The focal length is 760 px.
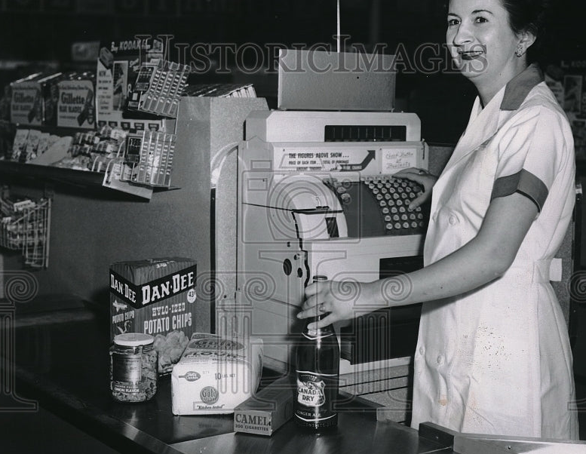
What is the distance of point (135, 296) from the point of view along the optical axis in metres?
2.10

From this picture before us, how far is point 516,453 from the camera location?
154cm

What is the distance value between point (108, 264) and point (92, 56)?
6.59 meters

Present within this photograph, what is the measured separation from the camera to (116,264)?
2.17 meters

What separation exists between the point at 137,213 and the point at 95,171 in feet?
0.98

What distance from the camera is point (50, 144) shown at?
308 cm

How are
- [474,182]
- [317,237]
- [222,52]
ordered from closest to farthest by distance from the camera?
[474,182]
[317,237]
[222,52]

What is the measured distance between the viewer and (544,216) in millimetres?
1904

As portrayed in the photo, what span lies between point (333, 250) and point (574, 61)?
12.3 ft

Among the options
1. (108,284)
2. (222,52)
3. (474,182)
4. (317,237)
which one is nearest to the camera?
(474,182)

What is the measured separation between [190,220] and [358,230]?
611 millimetres

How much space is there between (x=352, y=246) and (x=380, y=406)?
0.60 meters

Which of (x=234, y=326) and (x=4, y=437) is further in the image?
(x=234, y=326)

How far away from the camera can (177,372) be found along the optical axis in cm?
188

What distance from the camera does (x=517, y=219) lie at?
1.70 metres

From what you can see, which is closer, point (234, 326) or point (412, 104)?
point (234, 326)

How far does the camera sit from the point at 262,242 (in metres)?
2.46

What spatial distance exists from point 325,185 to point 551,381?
0.89m

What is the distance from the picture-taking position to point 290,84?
2512 millimetres

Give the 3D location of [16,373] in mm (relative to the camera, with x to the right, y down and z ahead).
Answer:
(-825, 437, 2281)

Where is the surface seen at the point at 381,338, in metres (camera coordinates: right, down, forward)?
(0.28, 0.36, 2.45)

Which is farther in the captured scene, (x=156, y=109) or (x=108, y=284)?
(x=108, y=284)

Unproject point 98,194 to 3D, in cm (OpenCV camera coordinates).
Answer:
(-81, -13, 317)
